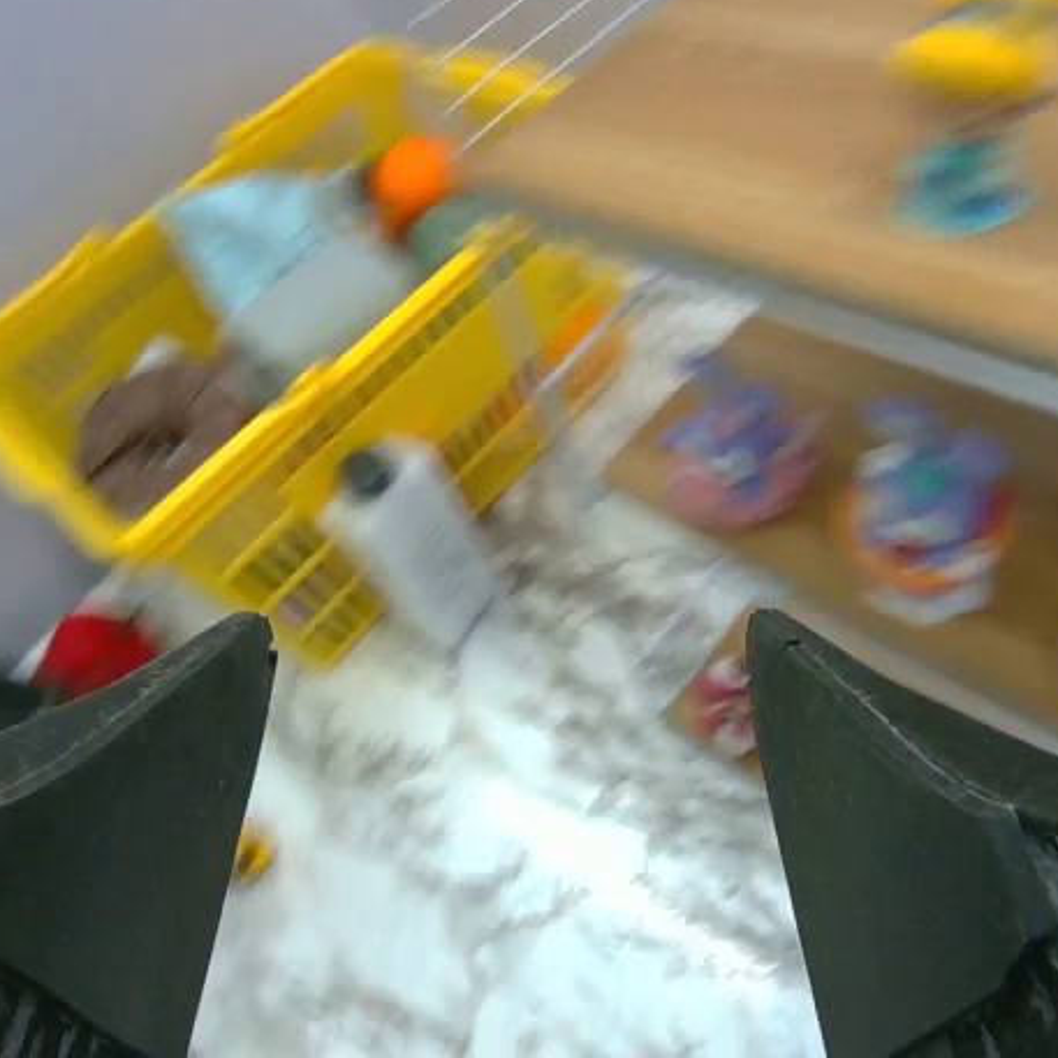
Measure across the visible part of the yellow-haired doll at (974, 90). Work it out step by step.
Actual size: about 3.0 cm
Opposite edges: (900, 78), (1044, 103)
Size in pixels = sqrt((1044 - 900)^2 + (103 - 78)^2) = 146 px
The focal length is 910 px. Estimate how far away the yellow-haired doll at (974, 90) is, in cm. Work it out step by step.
Depth = focal length * actual size / size in pixels = 910 * 3.0 / 146 = 18.7 cm
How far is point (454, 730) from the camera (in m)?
0.643
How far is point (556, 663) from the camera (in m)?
0.652
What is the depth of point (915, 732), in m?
0.090
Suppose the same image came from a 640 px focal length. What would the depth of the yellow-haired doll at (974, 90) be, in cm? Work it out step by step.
Depth = focal length * actual size / size in pixels = 640 * 3.0 / 146 = 13.2 cm
